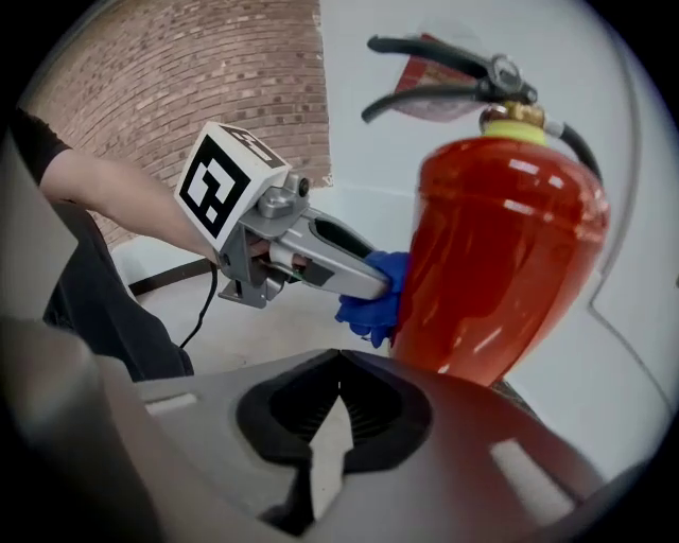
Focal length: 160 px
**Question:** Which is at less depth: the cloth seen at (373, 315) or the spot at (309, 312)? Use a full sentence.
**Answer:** Weighing the cloth seen at (373, 315) against the spot at (309, 312) for camera distance, the nearer is the cloth seen at (373, 315).

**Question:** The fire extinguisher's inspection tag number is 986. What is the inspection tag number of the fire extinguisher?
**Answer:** The fire extinguisher's inspection tag number is 986.

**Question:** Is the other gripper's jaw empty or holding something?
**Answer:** It is holding something blue and soft.

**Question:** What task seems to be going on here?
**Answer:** Wiping a fire extinguisher

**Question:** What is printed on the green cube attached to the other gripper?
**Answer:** The cube is white, with black markers

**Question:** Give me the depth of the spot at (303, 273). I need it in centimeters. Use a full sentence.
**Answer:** From where the picture was taken, the spot at (303, 273) is about 13.1 centimeters away.

